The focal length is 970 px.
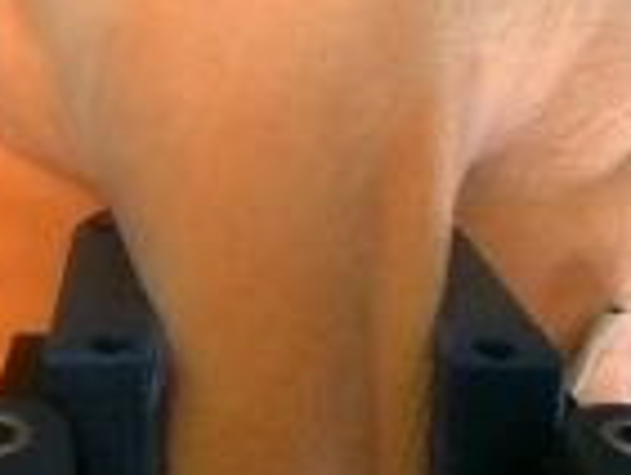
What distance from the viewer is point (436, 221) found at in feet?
0.287

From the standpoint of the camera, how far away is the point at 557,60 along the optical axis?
10.0cm

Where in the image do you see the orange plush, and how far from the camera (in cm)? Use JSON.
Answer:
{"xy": [293, 150], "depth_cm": 8.4}

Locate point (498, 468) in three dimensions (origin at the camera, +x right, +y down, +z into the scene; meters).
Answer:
(0.014, 0.019, 0.082)

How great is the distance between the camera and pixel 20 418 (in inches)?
2.84

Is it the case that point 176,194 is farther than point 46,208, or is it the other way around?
point 46,208

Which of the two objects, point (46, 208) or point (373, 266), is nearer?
point (373, 266)

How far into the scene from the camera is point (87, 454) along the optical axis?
0.077m

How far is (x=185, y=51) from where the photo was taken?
84mm

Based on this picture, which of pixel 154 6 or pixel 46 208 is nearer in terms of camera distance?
pixel 154 6

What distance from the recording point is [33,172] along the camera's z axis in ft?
0.348

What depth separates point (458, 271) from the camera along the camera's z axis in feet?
0.306

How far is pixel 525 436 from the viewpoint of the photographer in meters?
0.081

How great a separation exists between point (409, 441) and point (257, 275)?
0.019 m

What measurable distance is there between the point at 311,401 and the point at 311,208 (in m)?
0.016

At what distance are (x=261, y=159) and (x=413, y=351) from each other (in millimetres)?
21

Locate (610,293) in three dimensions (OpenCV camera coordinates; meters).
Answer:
(0.032, 0.006, 0.114)
